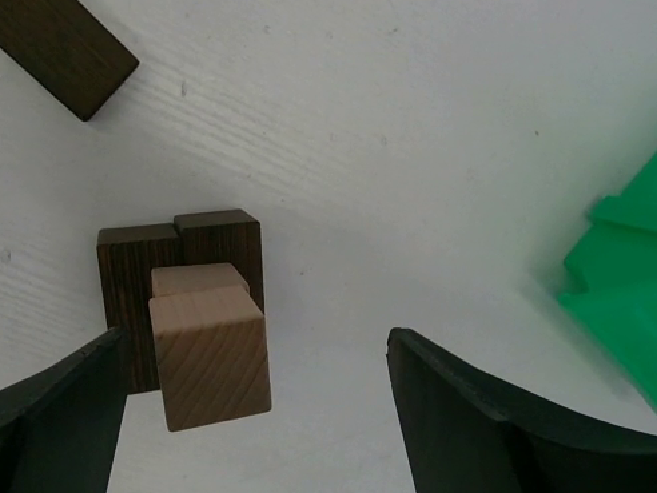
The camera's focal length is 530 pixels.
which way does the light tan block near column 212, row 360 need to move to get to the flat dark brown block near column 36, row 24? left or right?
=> left
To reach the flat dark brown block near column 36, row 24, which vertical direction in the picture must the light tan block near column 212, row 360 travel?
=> up
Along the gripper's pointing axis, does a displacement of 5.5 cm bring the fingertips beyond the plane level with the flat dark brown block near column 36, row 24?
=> No.
